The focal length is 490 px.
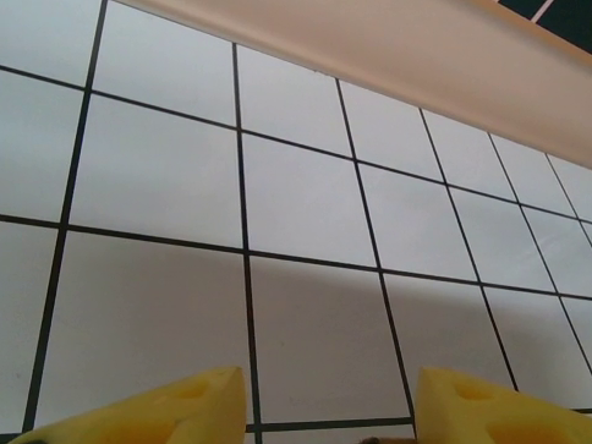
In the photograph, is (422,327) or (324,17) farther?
(324,17)

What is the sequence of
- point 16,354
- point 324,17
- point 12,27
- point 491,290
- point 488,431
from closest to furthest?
point 488,431
point 16,354
point 12,27
point 491,290
point 324,17

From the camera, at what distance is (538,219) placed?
479 mm

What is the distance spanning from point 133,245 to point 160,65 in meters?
0.149

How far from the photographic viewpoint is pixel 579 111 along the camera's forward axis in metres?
0.562

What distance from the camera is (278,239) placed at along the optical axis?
312 millimetres

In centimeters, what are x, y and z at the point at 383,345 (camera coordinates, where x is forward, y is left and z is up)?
(30.4, -5.5, -7.8)

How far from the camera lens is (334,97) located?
1.398 ft

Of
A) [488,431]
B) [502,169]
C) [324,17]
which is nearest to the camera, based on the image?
[488,431]

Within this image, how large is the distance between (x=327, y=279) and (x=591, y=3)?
381 millimetres

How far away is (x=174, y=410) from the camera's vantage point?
0.234ft

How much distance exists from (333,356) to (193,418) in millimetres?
224

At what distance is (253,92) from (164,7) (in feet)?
0.338

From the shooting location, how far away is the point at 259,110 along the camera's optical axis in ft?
1.212

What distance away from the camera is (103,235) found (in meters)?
0.259

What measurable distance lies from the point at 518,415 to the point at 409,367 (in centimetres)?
24.9

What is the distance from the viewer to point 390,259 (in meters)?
0.348

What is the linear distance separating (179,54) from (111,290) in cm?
19.6

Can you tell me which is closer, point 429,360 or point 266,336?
point 266,336

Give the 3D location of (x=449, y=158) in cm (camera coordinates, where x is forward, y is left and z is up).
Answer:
(46.1, -14.9, 6.2)

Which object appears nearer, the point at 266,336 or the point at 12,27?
the point at 266,336

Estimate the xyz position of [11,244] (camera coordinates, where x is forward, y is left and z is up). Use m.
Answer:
(0.236, 0.135, -0.010)

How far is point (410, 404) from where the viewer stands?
289 millimetres
